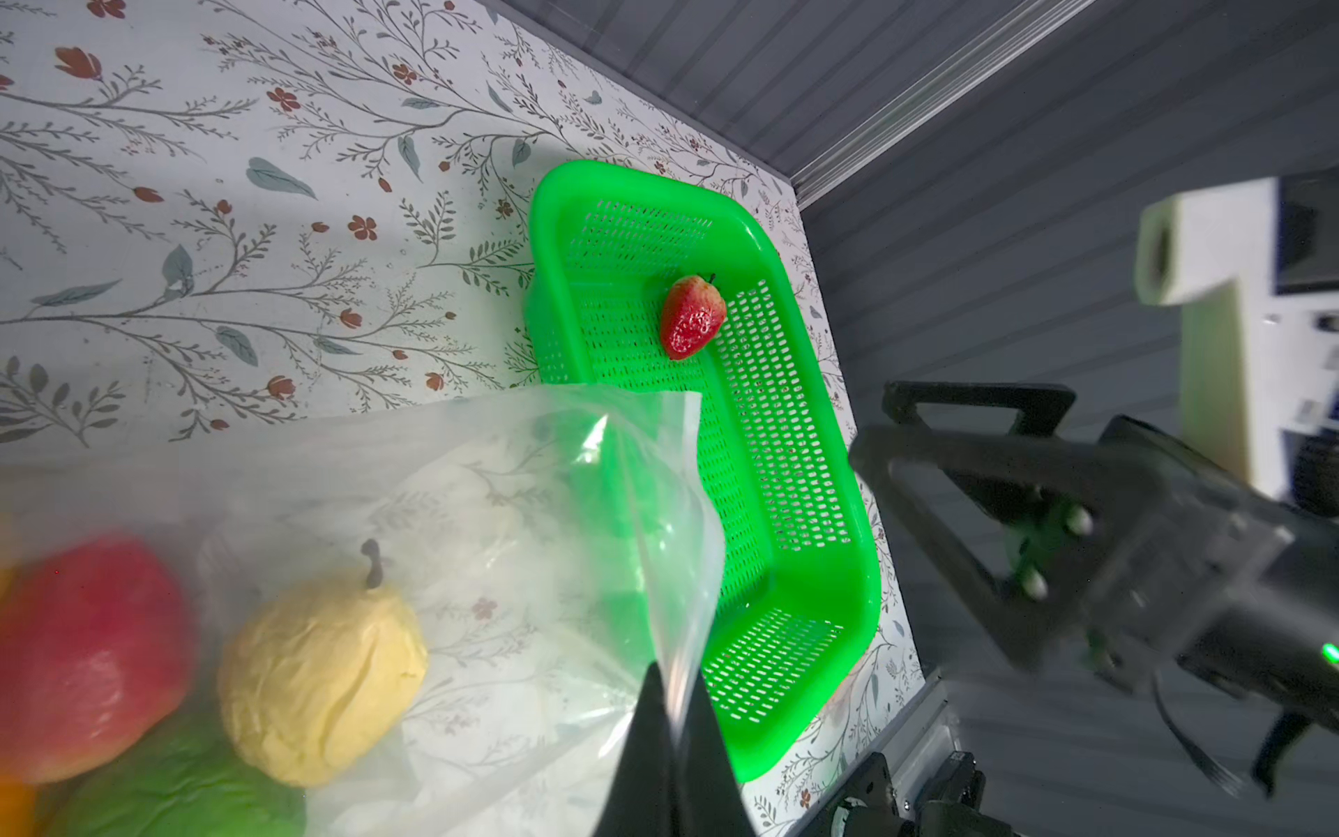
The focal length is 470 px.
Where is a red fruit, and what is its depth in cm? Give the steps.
Pixel: (694, 306)
Edges: (668, 354), (710, 283)
Size in pixels = sqrt((710 - 668)**2 + (354 - 283)**2) = 82 px
Real size ~ 7.1 cm
Depth = focal length * real size / size in pixels = 470 * 7.1 / 82 = 40.7 cm
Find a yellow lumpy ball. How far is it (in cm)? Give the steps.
Pixel: (323, 669)
Edges: (257, 613), (381, 737)
Size in pixels = sqrt((381 - 257)**2 + (737 - 613)**2) = 175 px
Real size ~ 6.2 cm
Depth = focal length * real size / size in pixels = 470 * 6.2 / 175 = 16.7 cm
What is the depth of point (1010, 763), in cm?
60.1
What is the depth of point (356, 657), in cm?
17.1
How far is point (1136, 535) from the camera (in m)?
0.121
